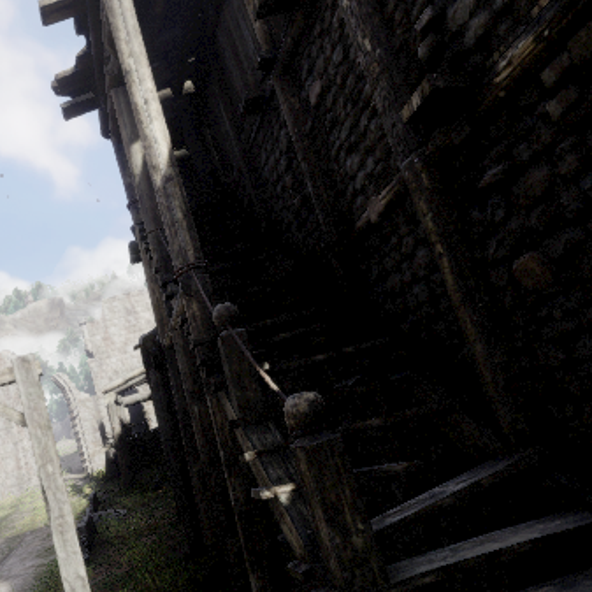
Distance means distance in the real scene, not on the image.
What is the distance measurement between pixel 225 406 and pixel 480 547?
310 cm

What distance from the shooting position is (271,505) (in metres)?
4.99

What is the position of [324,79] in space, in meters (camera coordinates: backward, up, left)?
(-7.41, 2.73, -0.28)

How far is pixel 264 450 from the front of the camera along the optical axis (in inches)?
201

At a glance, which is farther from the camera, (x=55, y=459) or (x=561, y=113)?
(x=55, y=459)

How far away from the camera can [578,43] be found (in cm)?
381

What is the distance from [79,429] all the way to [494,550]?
114 feet

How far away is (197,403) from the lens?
924 centimetres

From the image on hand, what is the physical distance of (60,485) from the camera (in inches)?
258

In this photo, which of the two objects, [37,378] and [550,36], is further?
[37,378]

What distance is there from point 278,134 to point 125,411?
25621 millimetres

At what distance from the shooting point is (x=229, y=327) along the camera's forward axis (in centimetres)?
585

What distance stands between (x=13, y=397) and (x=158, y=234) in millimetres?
29574

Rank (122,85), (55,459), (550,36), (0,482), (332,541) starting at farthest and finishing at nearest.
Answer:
(0,482) > (122,85) > (55,459) > (550,36) > (332,541)

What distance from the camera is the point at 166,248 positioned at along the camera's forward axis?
9.75 metres

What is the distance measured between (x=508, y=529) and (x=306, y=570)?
149cm

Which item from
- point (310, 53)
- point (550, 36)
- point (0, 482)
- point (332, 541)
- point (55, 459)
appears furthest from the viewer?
point (0, 482)

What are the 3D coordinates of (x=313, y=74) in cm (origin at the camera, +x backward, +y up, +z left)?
(-764, 289, -15)

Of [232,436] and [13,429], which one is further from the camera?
[13,429]

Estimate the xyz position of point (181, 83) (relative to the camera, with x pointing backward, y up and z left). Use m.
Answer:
(-12.72, 4.84, 2.70)

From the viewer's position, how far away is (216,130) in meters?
12.5

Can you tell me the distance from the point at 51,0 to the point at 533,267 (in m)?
8.43

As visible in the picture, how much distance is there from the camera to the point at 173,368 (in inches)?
454
